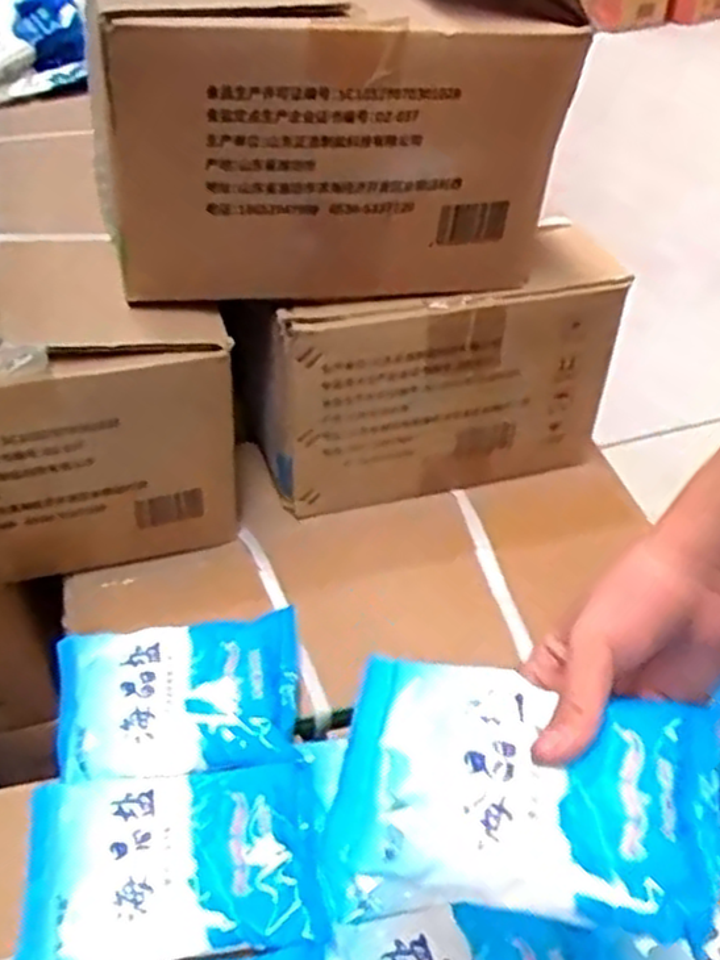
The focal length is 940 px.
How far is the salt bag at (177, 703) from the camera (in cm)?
63.2
